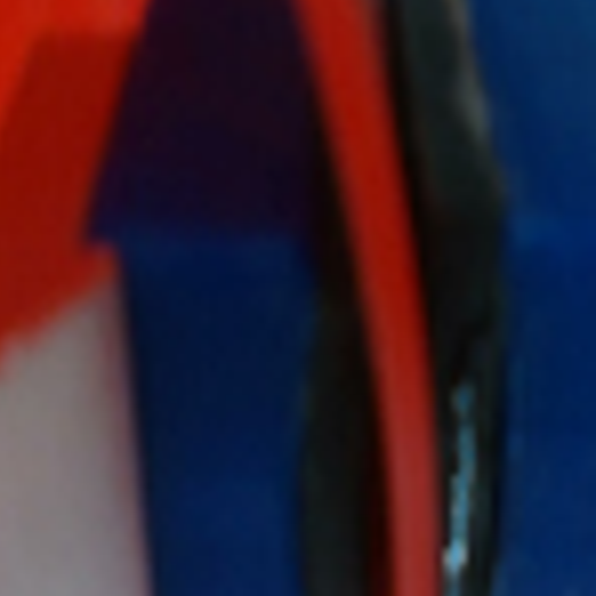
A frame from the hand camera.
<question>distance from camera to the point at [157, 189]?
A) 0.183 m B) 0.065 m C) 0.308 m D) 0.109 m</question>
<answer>B)</answer>
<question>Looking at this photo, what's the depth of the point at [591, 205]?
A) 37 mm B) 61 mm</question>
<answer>B)</answer>
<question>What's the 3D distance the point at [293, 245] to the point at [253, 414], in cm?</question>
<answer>1.0 cm</answer>
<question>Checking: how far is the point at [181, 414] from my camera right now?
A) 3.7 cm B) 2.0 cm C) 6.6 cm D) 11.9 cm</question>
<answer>C)</answer>
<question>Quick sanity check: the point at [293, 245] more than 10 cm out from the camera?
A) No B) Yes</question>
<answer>A)</answer>
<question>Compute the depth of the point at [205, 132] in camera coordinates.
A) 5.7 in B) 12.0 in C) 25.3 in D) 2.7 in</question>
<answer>D)</answer>
